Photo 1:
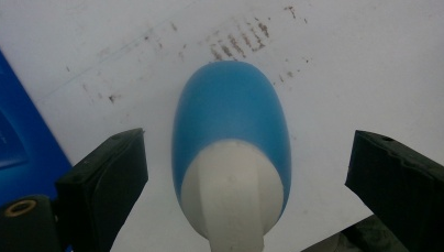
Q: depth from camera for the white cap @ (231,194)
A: 6.9 cm
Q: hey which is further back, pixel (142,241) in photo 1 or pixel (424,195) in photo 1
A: Pixel (142,241) in photo 1
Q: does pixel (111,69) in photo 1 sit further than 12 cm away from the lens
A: Yep
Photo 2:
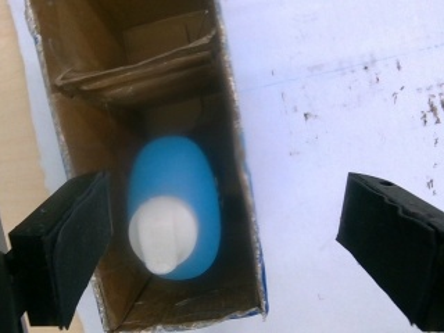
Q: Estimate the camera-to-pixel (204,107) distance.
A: 32.3 cm
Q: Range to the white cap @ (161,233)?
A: 13.2 cm
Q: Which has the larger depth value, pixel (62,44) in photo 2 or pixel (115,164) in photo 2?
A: Pixel (115,164) in photo 2
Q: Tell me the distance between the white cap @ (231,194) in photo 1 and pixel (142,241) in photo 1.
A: 25.9 cm
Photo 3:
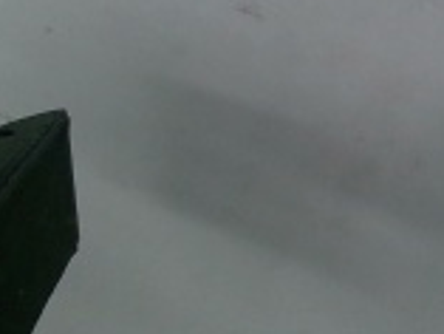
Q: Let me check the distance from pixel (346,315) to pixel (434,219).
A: 2.5 cm
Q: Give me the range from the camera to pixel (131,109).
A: 11.8 cm
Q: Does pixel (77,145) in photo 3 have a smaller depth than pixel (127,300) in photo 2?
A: Yep
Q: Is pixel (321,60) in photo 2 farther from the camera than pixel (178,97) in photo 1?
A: Yep
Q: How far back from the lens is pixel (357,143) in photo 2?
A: 32.7 cm
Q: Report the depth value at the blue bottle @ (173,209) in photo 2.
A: 13.9 cm
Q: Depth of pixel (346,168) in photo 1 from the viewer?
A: 26.5 cm
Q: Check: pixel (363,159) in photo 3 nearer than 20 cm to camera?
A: Yep
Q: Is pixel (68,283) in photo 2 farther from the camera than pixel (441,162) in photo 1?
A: Nope
